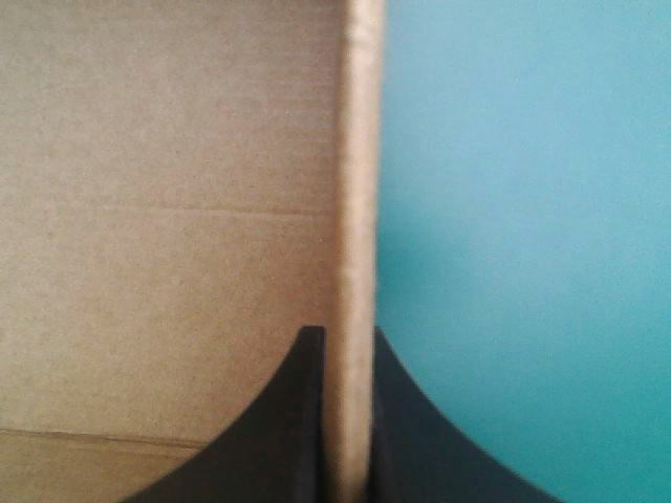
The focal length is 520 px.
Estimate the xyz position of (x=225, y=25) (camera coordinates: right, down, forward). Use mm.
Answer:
(-33, -62, 161)

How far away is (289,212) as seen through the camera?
164 mm

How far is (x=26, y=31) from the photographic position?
164mm

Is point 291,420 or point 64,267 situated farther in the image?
point 64,267

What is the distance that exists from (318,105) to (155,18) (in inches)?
2.22

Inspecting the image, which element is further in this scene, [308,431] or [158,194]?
[158,194]

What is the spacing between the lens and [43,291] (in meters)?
0.172

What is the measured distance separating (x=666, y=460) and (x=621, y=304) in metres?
0.067

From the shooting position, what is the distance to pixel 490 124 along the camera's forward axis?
0.188 metres

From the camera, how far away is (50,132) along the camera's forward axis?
0.165 m

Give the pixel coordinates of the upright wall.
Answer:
(356, 157)

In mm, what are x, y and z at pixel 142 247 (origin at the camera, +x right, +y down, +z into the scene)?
(-62, 7, 168)

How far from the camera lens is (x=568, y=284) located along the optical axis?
7.72 inches

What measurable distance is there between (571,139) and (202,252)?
0.448 feet

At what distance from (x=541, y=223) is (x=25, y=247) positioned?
7.05 inches

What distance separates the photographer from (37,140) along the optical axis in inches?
6.54

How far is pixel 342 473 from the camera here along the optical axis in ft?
0.239
